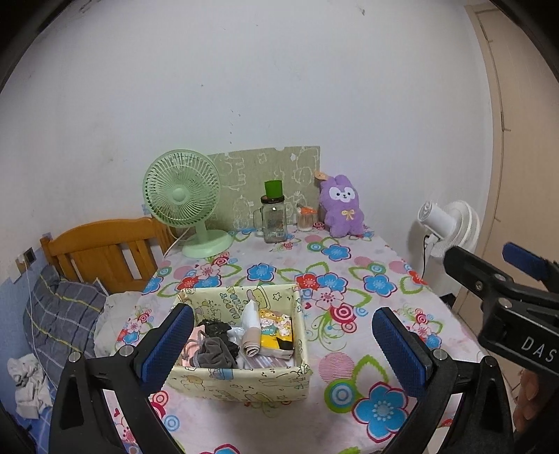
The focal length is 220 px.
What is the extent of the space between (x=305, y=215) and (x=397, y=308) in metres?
0.420

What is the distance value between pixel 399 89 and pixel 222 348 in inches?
37.91

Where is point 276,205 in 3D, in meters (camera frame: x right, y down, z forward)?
(-0.014, -0.114, 0.620)

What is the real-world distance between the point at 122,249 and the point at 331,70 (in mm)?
1084

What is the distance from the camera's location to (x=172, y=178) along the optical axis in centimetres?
45.9

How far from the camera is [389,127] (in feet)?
2.146

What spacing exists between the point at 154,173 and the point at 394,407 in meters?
0.670

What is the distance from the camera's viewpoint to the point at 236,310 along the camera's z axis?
339mm

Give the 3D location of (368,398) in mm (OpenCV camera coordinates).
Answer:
(122, 217, 227)

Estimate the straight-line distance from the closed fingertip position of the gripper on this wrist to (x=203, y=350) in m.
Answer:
0.183

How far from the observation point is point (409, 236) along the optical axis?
881mm

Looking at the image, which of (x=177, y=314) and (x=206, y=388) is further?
(x=206, y=388)

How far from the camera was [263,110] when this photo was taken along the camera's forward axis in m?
0.605

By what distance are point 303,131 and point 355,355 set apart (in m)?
0.662

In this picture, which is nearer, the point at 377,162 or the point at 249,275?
the point at 249,275

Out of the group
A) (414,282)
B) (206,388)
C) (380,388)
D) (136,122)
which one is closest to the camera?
(206,388)

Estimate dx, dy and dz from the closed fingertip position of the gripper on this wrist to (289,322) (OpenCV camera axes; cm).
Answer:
(1.1, 8.4, 17.9)

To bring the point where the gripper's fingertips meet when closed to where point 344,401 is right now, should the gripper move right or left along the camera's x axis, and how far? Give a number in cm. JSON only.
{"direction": "right", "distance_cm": 8.8}

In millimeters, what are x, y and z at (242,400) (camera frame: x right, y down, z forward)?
(-53, 212, 233)

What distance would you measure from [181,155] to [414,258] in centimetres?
108.2

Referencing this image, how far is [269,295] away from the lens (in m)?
0.330

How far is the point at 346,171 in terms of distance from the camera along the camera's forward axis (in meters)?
0.728

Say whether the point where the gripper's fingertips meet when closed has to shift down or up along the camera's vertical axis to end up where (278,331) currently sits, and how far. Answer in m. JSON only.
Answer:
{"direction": "down", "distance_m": 0.089}

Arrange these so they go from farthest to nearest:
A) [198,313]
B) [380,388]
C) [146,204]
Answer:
[146,204] > [198,313] > [380,388]

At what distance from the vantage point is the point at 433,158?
714 mm

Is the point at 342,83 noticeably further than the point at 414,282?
Yes

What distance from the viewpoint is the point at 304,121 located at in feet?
2.080
